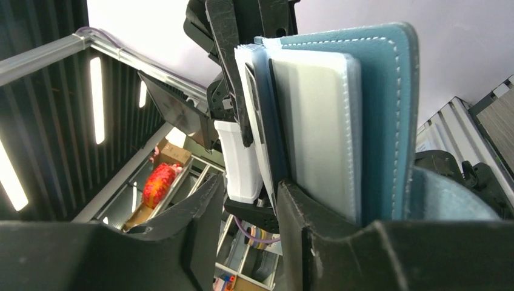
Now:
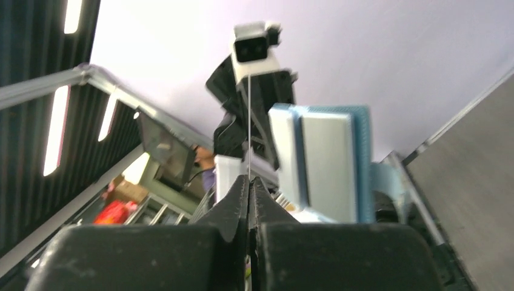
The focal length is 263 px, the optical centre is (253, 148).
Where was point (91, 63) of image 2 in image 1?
[91, 27]
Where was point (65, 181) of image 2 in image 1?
[115, 148]
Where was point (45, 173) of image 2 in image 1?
[97, 142]
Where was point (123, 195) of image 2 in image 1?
[168, 158]
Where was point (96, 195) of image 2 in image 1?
[145, 159]
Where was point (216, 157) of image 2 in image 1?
[215, 122]
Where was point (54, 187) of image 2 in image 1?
[107, 154]
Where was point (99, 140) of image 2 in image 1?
[140, 106]
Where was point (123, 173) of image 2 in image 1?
[166, 137]
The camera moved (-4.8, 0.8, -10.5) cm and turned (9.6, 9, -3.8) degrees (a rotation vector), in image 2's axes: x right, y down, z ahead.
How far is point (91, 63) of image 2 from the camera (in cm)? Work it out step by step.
Match in image 1: (91, 27)
Lens distortion: small
With the camera's turn undone = (91, 27) rotated by (-9.6, -9, 3.8) degrees = (49, 55)
Disparity in x = 49 - 91 = -42 px
Pixels from centre = 49 - 253 = -204 px
Depth = (focal length * move right - pixels from centre * move ahead) / disparity = (263 * (-4.8) - (-204) * (-10.5)) / (-42) = (-1262.4 - 2142) / (-42) = -3404.4 / (-42) = 81.1 cm
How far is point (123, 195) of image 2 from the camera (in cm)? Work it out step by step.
Match in image 1: (168, 158)
Lens distortion: small
With the camera's turn undone = (168, 158) rotated by (-9.6, -9, 3.8) degrees = (115, 197)
Disparity in x = 115 - 123 = -8 px, too small to triangulate
Depth ≈ 401.9 cm
